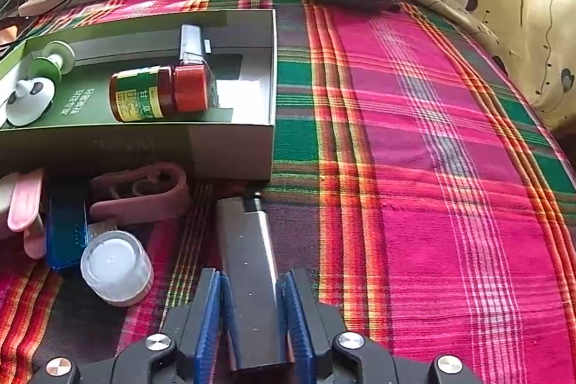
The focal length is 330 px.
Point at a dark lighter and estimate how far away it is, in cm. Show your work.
Position in the image: (249, 266)
Edge pixels: (227, 285), (277, 279)
Size in pixels = sqrt((277 - 227)**2 + (285 - 279)**2) = 50 px
True size ~ 1.8 cm
Depth = focal length * true size / size in pixels = 330 * 1.8 / 50 = 11.9 cm
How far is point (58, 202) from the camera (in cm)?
13.8
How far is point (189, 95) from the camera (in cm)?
17.7
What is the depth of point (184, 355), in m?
0.073
